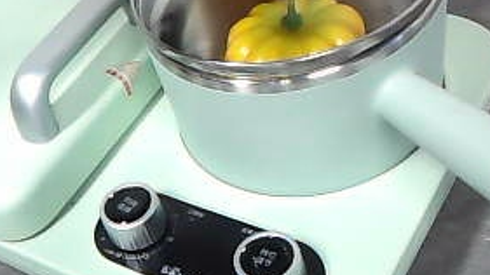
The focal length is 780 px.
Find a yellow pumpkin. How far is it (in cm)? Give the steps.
Pixel: (299, 25)
Endpoints: (226, 42), (355, 10)
Size in pixels = sqrt((355 - 226)**2 + (42 - 10)**2) = 133 px
Actual size ~ 7.2 cm
Distance from the camera = focal length * actual size / size in pixels = 780 * 7.2 / 133 = 42.2 cm
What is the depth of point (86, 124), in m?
0.460
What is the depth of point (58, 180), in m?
0.448
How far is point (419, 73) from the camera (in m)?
0.380
